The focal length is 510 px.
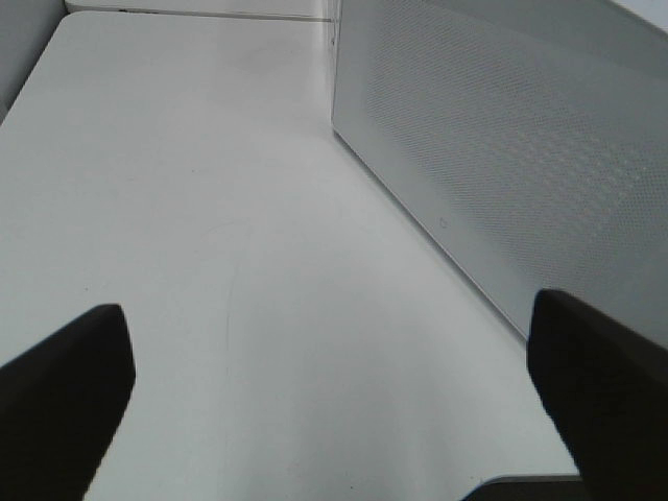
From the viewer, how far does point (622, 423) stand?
91 mm

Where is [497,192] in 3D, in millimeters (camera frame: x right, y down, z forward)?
(115, -25, 360)

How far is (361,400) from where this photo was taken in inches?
14.31

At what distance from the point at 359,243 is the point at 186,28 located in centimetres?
39.7

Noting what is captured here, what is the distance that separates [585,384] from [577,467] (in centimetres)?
1.9

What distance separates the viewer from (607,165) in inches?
11.00

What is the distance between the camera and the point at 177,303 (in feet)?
1.328

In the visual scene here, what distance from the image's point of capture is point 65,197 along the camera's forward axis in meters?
0.468

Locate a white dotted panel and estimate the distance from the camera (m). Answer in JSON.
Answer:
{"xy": [500, 157], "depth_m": 0.345}

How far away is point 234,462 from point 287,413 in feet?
0.148

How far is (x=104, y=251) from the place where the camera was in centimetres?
43.3

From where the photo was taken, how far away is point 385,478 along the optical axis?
333 mm

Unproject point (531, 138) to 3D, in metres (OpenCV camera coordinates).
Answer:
(0.122, -0.055, 0.316)

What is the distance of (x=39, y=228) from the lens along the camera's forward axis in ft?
1.457

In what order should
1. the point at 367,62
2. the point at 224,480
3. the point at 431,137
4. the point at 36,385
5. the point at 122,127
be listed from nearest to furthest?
the point at 36,385
the point at 224,480
the point at 431,137
the point at 367,62
the point at 122,127

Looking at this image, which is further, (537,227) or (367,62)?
(367,62)

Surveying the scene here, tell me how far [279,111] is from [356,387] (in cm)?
32.0

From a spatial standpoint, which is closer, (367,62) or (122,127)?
(367,62)
